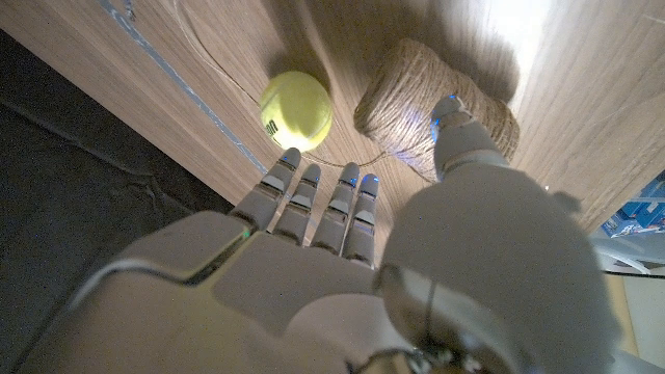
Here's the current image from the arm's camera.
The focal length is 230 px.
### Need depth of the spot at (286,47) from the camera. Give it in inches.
8.1 inches

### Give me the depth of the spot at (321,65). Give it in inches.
8.2 inches

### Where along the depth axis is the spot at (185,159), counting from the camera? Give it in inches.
19.9 inches

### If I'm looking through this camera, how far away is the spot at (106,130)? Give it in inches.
16.7 inches

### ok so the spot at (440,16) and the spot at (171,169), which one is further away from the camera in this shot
the spot at (171,169)

